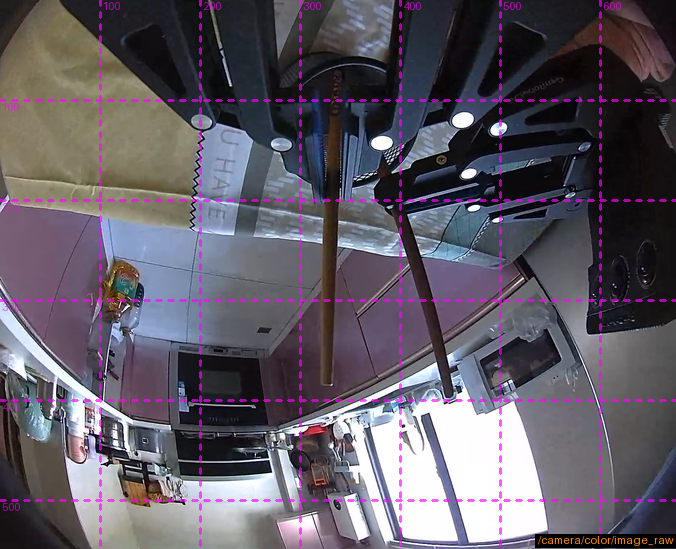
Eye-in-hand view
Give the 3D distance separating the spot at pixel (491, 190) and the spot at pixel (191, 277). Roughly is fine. 1.6 meters.
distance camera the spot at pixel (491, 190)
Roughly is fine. 0.1 meters.
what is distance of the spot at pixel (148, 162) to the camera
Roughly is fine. 0.2 meters.
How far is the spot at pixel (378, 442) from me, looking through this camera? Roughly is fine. 1.8 meters.
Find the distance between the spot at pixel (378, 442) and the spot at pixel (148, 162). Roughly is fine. 2.4 meters.
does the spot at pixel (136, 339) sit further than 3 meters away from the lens No.
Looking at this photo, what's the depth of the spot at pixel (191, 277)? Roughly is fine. 1.4 meters.
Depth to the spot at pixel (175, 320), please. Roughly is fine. 1.7 meters.
